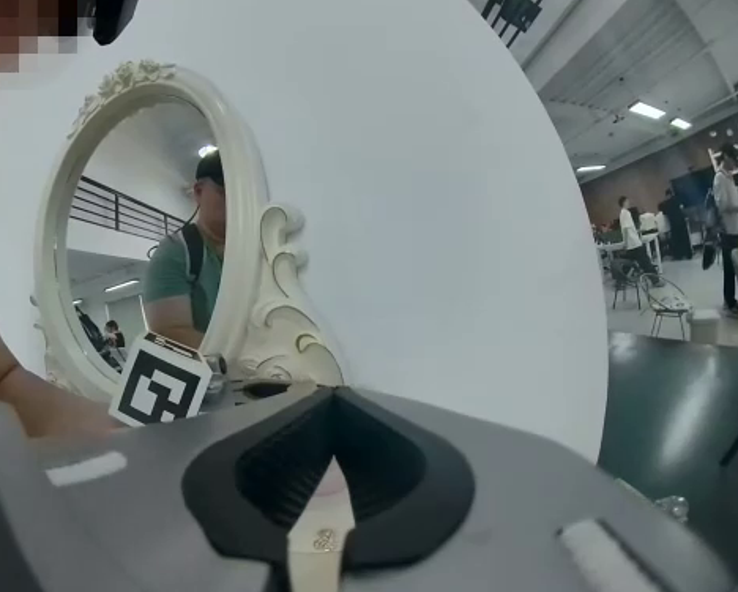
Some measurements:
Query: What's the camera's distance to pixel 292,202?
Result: 11.7 in.
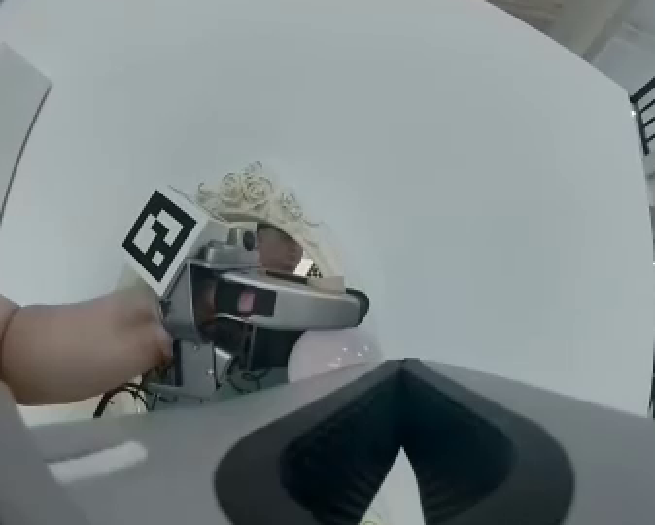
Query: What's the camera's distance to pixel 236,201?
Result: 20.7 in.
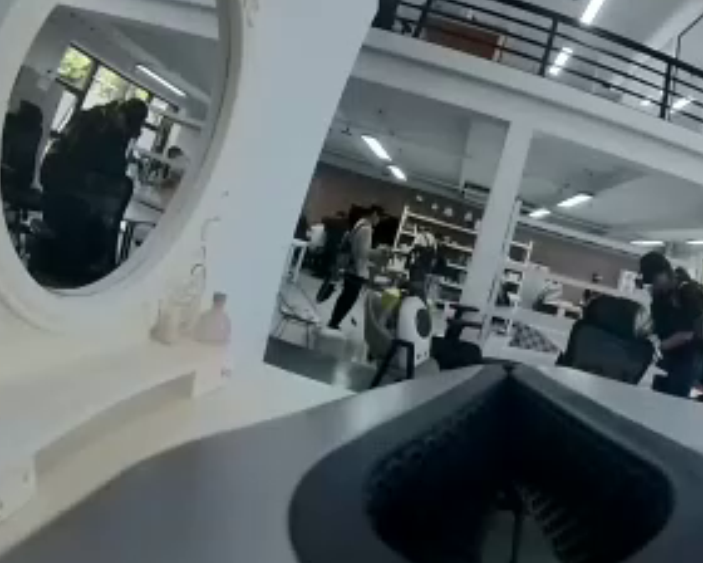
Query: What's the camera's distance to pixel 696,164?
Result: 93.5 in.
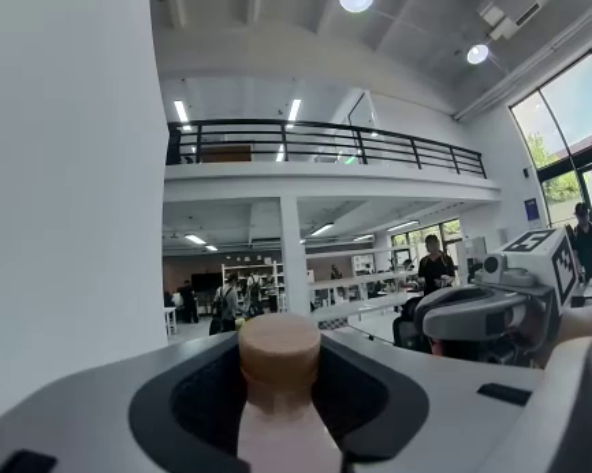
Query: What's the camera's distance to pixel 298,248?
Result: 98.6 in.
